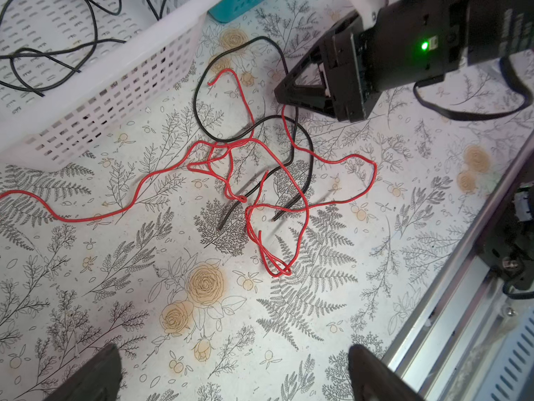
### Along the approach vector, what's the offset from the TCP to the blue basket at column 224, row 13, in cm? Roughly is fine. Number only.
30

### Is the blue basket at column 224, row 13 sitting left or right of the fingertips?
left

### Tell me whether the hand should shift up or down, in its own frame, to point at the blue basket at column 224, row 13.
up

